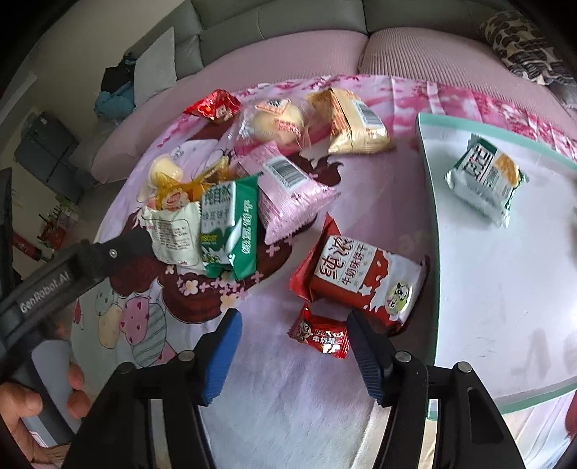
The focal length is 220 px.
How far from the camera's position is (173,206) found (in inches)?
7.26

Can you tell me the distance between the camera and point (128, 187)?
0.314 m

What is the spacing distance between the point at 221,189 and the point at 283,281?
0.083 m

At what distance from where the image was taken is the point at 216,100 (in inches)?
9.75

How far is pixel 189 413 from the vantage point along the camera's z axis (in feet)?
0.139

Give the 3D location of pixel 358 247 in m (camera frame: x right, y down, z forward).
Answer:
(0.040, -0.005, 0.131)

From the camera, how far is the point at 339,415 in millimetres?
112

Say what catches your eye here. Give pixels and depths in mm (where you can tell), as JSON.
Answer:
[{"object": "pink packet", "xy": [289, 195], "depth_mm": 156}, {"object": "green-and-white packet", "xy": [485, 177]}, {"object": "red milk-biscuit packet", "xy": [361, 281], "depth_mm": 122}, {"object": "small red candy", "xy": [321, 336], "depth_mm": 125}, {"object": "white tray", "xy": [469, 289], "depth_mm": 112}]

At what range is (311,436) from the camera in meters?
0.110

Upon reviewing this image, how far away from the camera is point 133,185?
0.305 meters

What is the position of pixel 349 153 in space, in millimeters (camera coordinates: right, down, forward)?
(51, -90, 178)

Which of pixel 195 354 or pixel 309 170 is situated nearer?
pixel 195 354

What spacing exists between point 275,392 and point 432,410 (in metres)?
0.106

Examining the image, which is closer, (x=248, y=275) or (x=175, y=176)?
(x=248, y=275)

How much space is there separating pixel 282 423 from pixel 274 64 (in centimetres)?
61.9

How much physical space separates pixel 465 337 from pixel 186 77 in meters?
1.308

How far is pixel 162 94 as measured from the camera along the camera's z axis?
0.714 meters

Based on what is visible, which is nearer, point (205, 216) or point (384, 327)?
point (384, 327)
